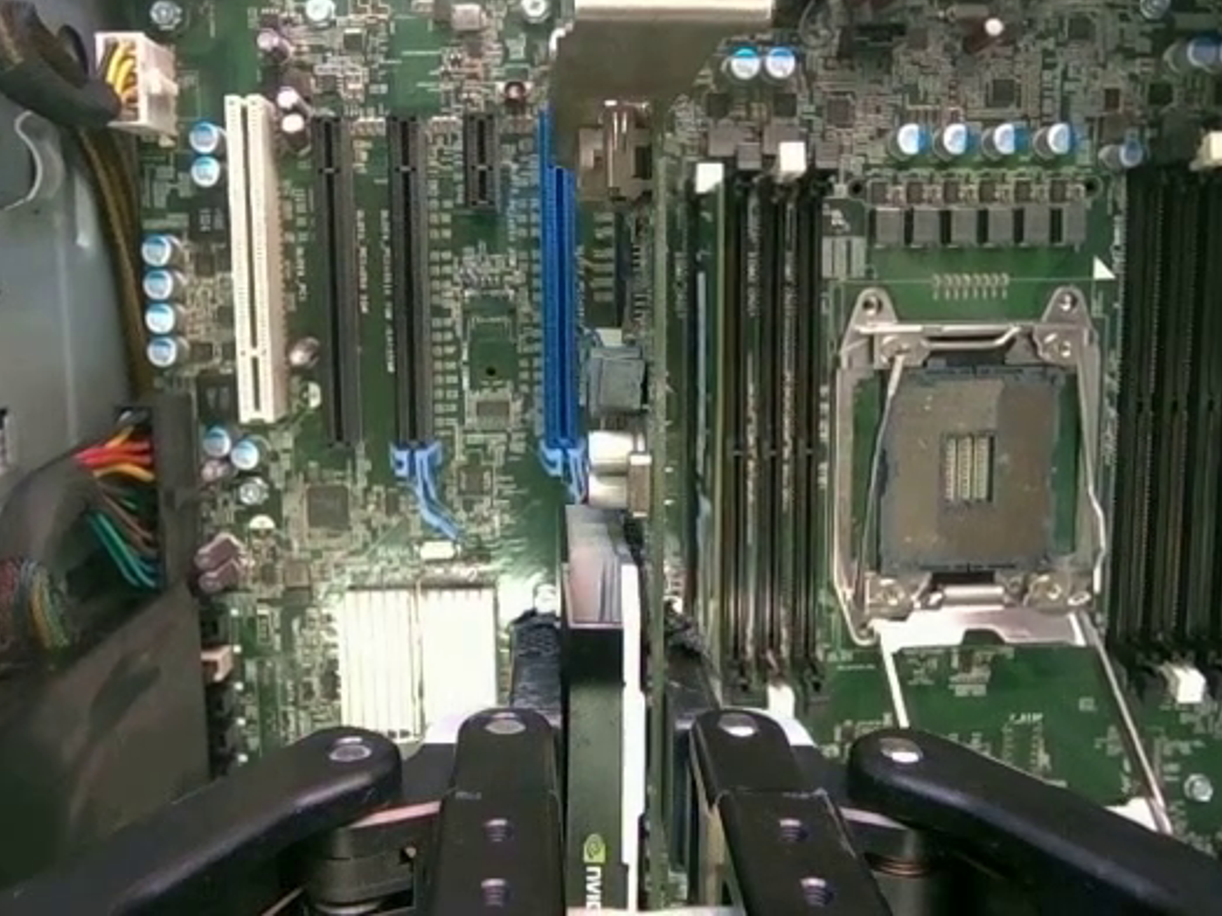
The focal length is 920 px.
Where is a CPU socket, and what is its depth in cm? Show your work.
Position in the image: (963, 424)
Edge pixels: (965, 324), (969, 605)
Span in the image = √((969 - 965)² + (605 - 324)²) = 281 px
Actual span ≈ 8.0 cm
Depth = focal length × actual span / span in the image = 920 × 8.0 / 281 = 26.2 cm
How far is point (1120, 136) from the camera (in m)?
0.252
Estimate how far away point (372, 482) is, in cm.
26.1
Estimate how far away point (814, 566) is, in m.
0.263
